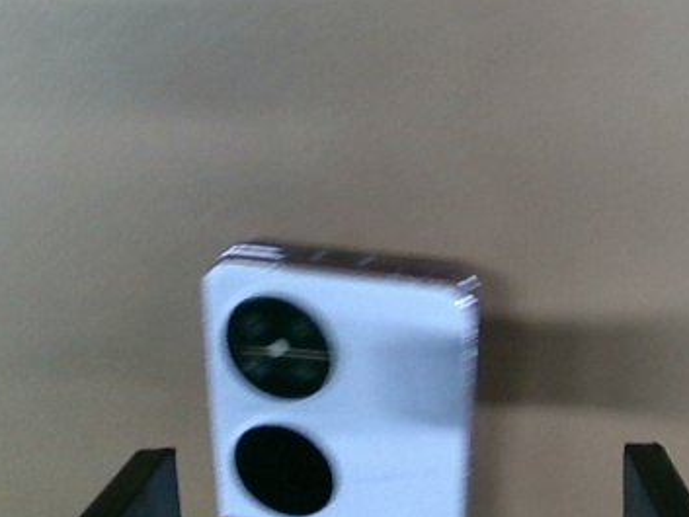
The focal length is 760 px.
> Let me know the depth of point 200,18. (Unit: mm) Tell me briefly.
The range from the camera to point 200,18 is 205 mm.
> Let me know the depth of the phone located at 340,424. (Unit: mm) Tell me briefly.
The range from the camera to the phone located at 340,424 is 208 mm.
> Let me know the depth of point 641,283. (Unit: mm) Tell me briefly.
The range from the camera to point 641,283 is 193 mm.
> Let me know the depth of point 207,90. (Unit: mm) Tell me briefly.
The range from the camera to point 207,90 is 212 mm.
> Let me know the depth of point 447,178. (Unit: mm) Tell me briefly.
The range from the camera to point 447,178 is 200 mm.
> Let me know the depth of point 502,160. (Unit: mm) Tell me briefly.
The range from the camera to point 502,160 is 193 mm.
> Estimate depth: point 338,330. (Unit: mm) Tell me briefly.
The distance from the camera to point 338,330 is 197 mm.
